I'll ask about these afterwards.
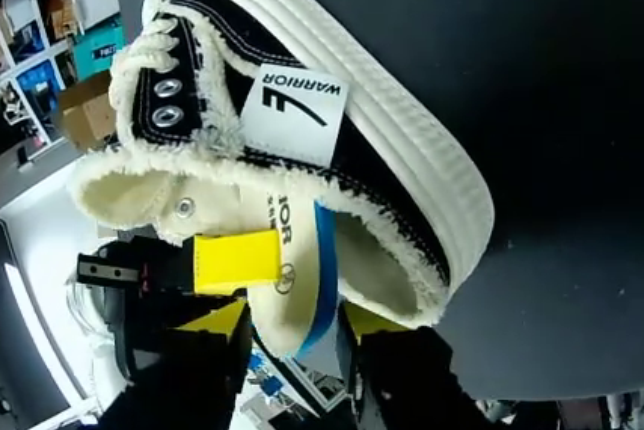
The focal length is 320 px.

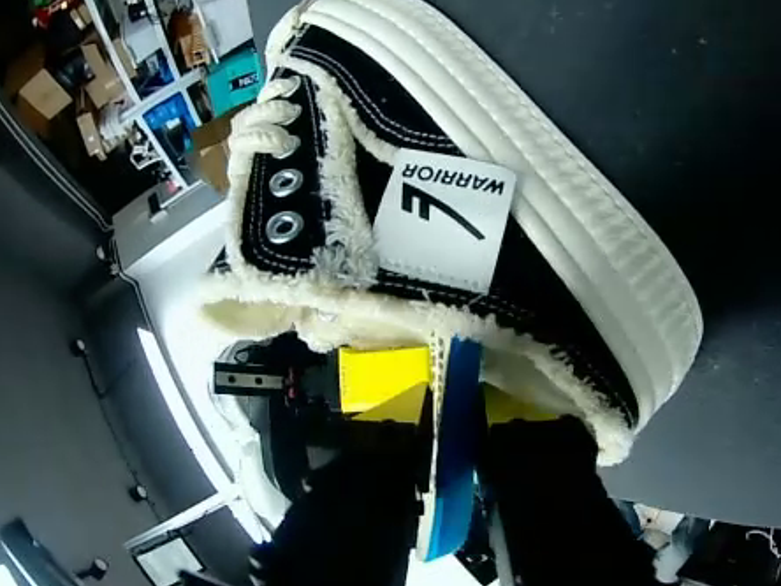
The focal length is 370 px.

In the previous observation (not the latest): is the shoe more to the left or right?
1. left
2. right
1
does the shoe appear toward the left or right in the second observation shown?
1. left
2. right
2
